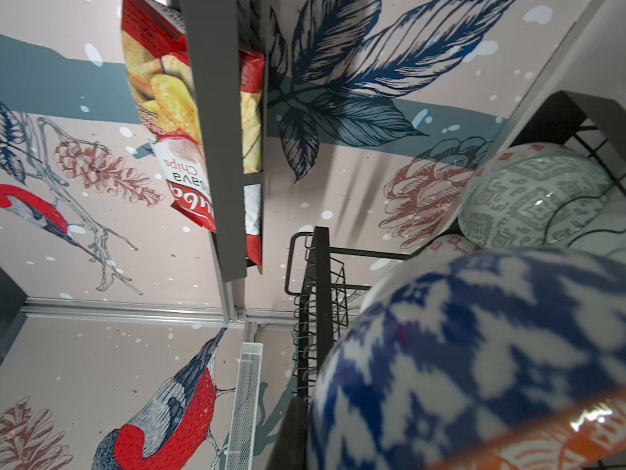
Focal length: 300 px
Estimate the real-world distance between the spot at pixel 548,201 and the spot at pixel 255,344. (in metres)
0.633 meters
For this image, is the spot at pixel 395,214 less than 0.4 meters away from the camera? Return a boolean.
False
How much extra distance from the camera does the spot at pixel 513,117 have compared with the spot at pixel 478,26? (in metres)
0.067 meters
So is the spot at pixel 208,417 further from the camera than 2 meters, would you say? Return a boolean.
False
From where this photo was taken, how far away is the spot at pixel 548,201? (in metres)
0.310 meters
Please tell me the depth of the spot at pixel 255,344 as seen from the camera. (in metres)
0.727 meters
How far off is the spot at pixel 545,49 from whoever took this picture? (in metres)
0.367 meters
